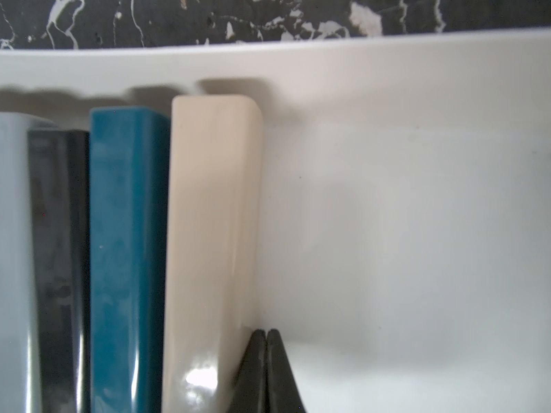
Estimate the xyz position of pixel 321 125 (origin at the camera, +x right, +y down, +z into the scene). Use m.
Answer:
(0.019, -0.031, 0.095)

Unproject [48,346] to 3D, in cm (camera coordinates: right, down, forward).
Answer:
(-8.3, 4.8, 8.2)

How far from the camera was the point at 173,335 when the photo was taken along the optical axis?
7.0 centimetres

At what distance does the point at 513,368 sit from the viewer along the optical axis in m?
0.086

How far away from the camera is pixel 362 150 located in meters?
0.093

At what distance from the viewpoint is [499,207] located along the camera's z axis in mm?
85

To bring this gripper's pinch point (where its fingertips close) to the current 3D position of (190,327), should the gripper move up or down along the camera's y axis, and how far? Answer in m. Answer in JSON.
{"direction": "up", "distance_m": 0.017}

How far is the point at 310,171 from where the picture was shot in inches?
3.82

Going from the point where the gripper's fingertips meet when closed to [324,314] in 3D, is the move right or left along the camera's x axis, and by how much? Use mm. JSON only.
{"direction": "right", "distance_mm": 22}

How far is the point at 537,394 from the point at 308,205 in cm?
10.3

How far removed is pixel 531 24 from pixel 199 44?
128 mm

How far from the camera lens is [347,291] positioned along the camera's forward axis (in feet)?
0.315

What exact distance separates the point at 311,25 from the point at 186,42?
0.058 m

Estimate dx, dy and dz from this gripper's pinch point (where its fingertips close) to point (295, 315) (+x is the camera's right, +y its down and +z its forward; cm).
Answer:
(1.0, -0.7, 0.6)

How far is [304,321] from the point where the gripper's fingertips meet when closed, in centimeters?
1.6

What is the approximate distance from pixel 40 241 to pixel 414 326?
143 millimetres

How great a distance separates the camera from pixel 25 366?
8.5cm

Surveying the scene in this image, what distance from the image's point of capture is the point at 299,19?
0.324ft

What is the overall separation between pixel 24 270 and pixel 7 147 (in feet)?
0.140

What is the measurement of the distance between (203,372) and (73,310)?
0.051 m

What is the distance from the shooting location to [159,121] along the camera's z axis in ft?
0.250

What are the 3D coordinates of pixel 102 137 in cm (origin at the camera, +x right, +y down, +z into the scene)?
(-5.7, -2.1, 7.5)
